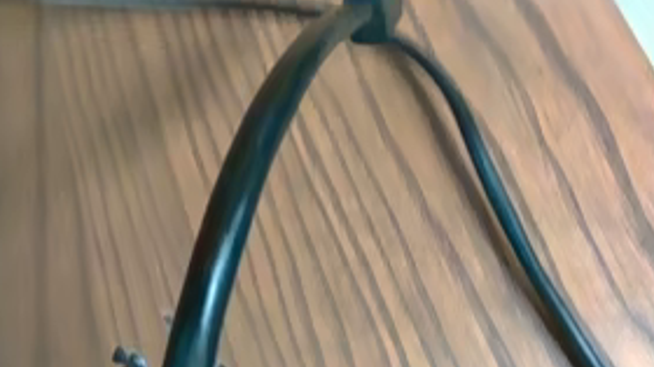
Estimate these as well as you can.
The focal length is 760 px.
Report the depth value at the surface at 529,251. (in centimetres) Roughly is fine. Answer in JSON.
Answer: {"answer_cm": 22}
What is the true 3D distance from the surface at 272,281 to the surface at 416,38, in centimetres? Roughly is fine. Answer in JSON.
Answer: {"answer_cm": 9}
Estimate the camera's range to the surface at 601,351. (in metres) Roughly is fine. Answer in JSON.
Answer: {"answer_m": 0.21}
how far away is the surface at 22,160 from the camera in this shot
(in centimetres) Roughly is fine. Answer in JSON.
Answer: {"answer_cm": 22}
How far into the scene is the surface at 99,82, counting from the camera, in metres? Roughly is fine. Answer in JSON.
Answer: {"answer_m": 0.23}
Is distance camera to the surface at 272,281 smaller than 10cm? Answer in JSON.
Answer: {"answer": false}
